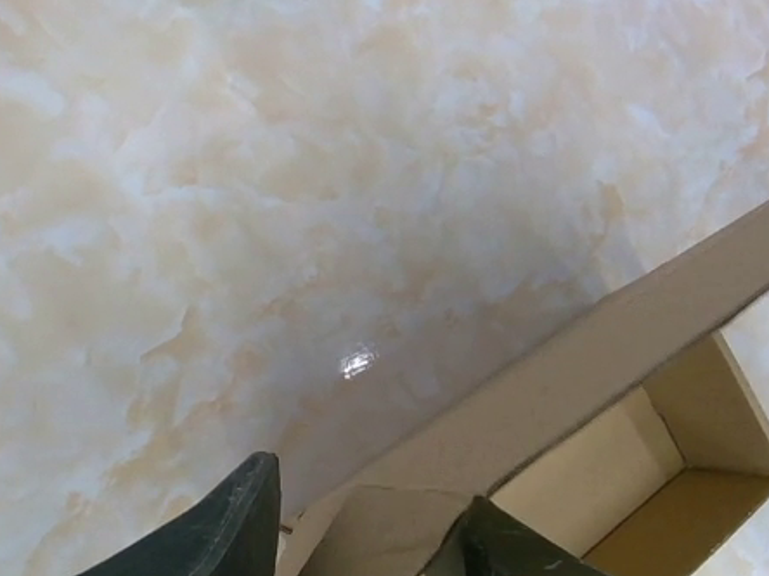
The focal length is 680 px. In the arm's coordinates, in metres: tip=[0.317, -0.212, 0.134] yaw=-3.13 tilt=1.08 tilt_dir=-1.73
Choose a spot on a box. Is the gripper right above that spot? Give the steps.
Box: pixel (624, 440)
Going straight down, the gripper lands at: (258, 485)
Offset right in the picture ≈ 0.168 m
Offset up in the picture ≈ 0.021 m
Picture right, in the arm's axes = (cos(yaw), sin(yaw)) = (cos(-3.13), sin(-3.13)) = (-1.000, -0.012)
Picture up, in the arm's axes = (-sin(yaw), cos(yaw)) = (0.012, -1.000)
Move = offset right · picture right + offset up · picture up = 0.168 · (-1.000, -0.012) + 0.021 · (0.012, -1.000) = (-0.168, -0.023) m
Target = tip + move = (0.317, -0.212) + (-0.168, -0.023) = (0.149, -0.235) m
Distance to move = √((-0.168)² + (-0.023)²) = 0.170 m
Lined up (within 0.02 m)? 0.170 ≥ 0.02, so no
